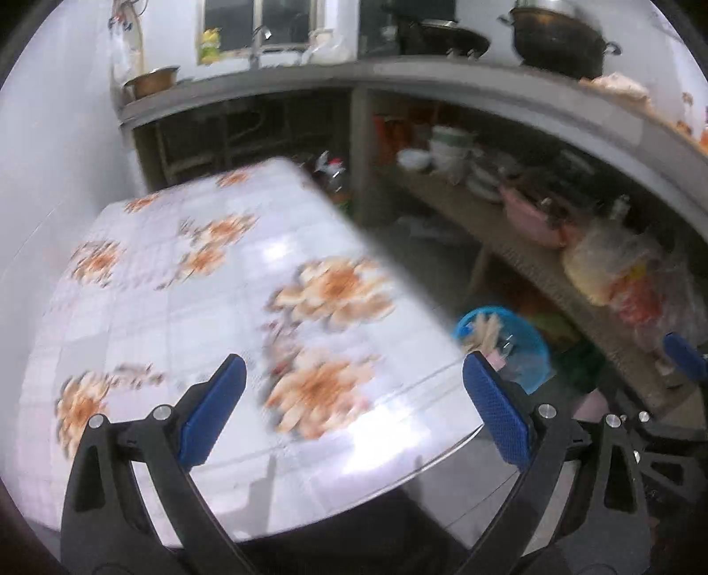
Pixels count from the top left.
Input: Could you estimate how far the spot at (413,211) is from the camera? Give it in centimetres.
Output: About 135.5 cm
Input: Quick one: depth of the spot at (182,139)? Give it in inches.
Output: About 46.1 in
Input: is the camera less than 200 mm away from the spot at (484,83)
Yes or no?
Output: No
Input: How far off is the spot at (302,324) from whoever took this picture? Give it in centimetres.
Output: About 26.4 cm
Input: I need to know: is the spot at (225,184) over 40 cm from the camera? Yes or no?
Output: Yes
